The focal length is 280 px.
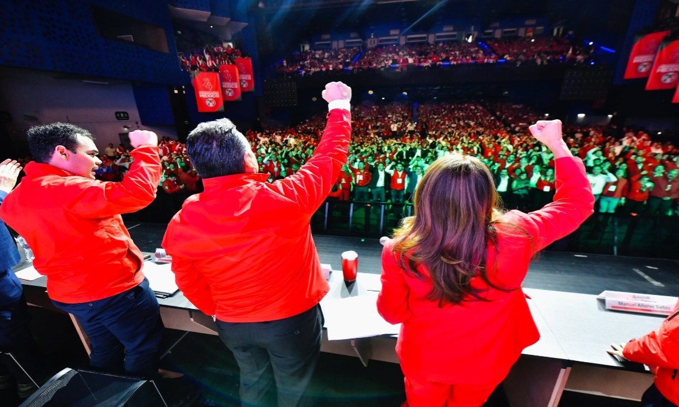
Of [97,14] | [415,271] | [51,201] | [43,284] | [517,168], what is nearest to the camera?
[415,271]

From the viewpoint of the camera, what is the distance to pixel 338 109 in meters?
1.33

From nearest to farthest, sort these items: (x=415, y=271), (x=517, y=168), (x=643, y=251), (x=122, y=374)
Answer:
(x=415, y=271)
(x=122, y=374)
(x=643, y=251)
(x=517, y=168)

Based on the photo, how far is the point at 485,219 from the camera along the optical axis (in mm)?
1019

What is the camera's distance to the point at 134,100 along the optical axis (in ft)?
36.6

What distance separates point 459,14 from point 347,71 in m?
8.95

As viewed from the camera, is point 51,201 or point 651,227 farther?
point 651,227

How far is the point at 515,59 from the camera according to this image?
1295 centimetres

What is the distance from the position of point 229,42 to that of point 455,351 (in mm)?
18075

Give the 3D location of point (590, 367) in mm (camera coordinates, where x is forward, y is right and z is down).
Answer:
(1681, 1483, 975)

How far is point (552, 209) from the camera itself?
3.78ft

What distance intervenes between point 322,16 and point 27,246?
17.4m

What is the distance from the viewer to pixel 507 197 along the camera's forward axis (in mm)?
5090

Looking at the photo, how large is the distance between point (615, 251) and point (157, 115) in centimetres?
1449

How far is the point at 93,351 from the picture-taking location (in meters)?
1.83

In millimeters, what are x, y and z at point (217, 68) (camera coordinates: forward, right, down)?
(11338, -5017, -5530)

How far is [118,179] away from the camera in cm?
706

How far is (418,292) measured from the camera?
1.13 m

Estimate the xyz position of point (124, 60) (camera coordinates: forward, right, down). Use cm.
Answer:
(837, -655, -435)

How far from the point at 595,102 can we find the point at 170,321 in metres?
18.3

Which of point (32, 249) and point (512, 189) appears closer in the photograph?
point (32, 249)

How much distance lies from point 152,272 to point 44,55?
759 cm

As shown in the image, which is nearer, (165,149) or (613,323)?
(613,323)
